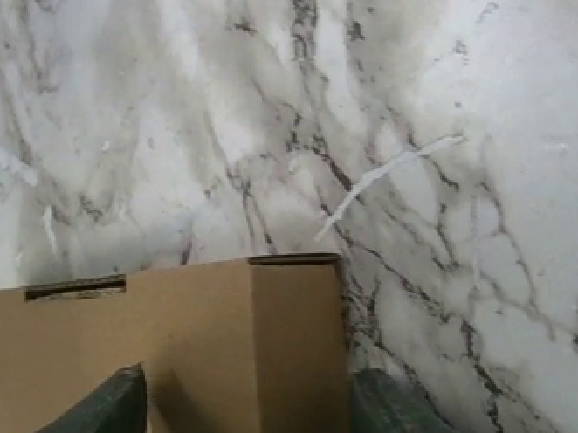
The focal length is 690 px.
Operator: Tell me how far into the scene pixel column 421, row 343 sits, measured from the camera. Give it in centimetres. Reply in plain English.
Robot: Pixel column 421, row 343 lies at roughly 14.3 centimetres from the camera.
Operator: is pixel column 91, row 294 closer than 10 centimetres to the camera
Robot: No
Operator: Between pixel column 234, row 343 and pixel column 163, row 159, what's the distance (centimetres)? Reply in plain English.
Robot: From pixel column 234, row 343 to pixel column 163, row 159 it is 8.4 centimetres.
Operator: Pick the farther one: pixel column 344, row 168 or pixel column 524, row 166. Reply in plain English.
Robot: Out of pixel column 344, row 168 and pixel column 524, row 166, the one further from the camera is pixel column 344, row 168.
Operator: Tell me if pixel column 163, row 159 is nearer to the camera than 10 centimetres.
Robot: No
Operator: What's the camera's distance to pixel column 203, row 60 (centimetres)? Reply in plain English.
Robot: From the viewpoint of this photo, pixel column 203, row 60 is 19.2 centimetres away.
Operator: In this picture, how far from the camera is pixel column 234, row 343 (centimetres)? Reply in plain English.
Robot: The camera is separated from pixel column 234, row 343 by 13.4 centimetres.
